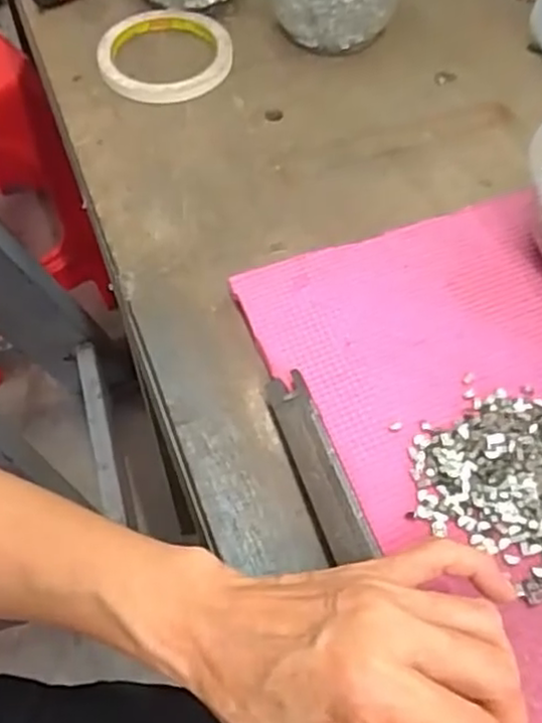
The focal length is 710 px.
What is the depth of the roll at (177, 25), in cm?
52.7
